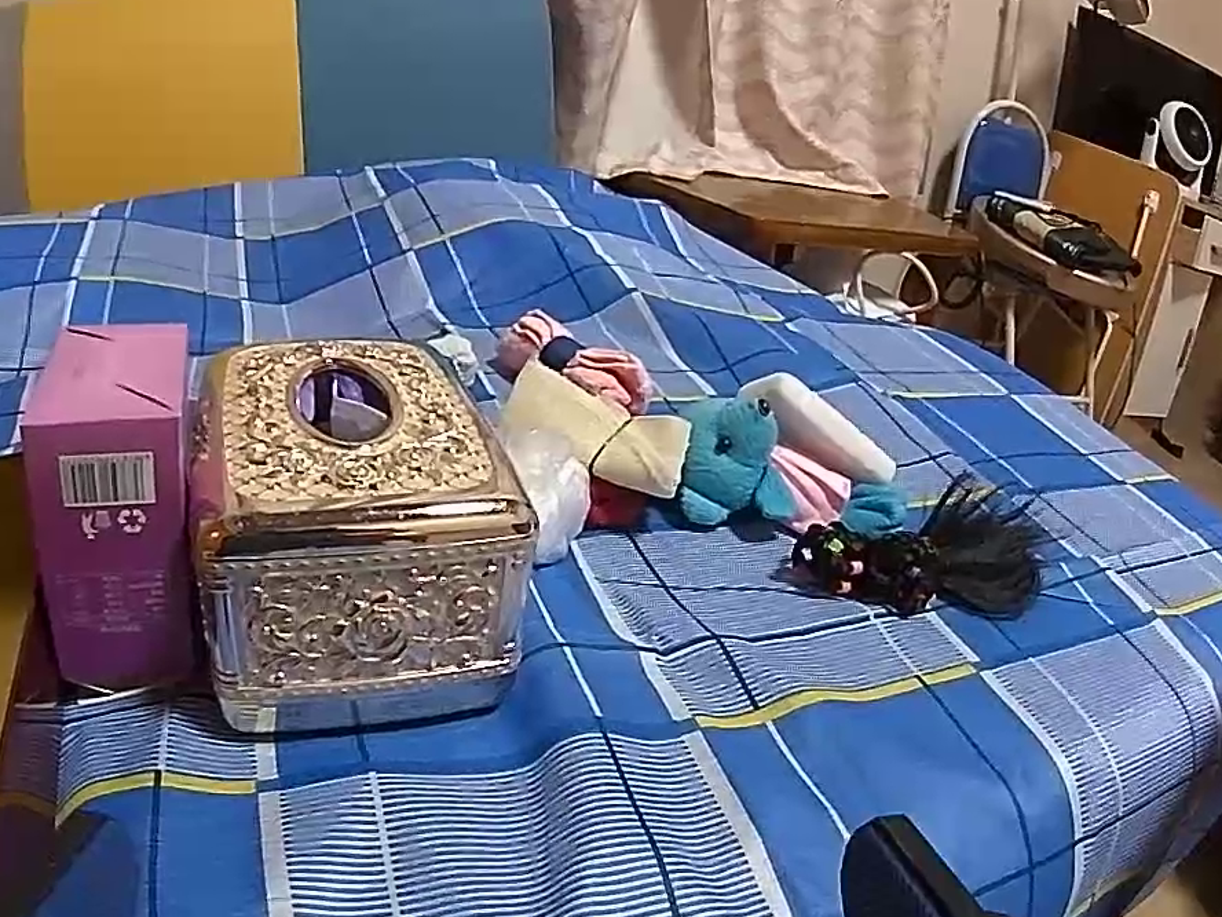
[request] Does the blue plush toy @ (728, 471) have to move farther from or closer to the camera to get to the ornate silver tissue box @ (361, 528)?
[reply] Closer.
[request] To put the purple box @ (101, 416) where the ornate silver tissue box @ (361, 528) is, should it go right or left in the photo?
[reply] Right.
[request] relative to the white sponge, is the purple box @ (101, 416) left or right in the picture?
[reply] Left.
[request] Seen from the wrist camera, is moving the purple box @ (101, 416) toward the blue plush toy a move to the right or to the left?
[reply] Right.
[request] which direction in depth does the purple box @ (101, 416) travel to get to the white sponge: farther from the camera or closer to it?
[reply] Farther.
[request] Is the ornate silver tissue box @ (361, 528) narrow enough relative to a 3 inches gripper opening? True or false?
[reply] False.
